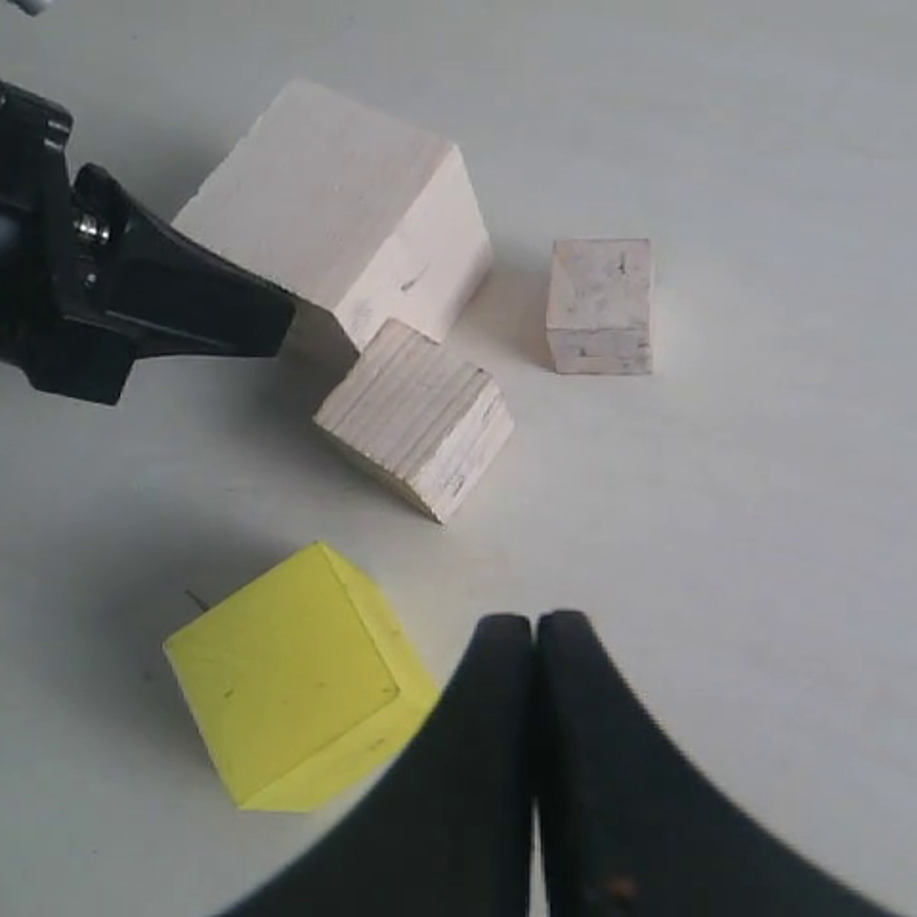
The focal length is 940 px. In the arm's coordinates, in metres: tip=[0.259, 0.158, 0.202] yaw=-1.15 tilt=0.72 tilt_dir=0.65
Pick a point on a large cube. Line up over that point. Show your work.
Large cube: at (344, 218)
Where the gripper would land: (636, 729)
Error right in the image ~ -0.096 m
Error up in the image ~ 0.171 m
Image right, in the arm's axes = (cos(yaw), sin(yaw)) = (cos(-1.15), sin(-1.15)) = (0.408, -0.913)
Image up, in the arm's axes = (-sin(yaw), cos(yaw)) = (0.913, 0.408)
Move = error right * image right + error up * image up = -0.096 * (0.408, -0.913) + 0.171 * (0.913, 0.408) = (0.117, 0.157) m
New position = tip + move = (0.259, 0.158) + (0.117, 0.157) = (0.376, 0.315) m
Length of the move = sqrt(0.117**2 + 0.157**2) = 0.196 m
Lined up to begin with (within 0.02 m)? 0.196 >= 0.02, so no
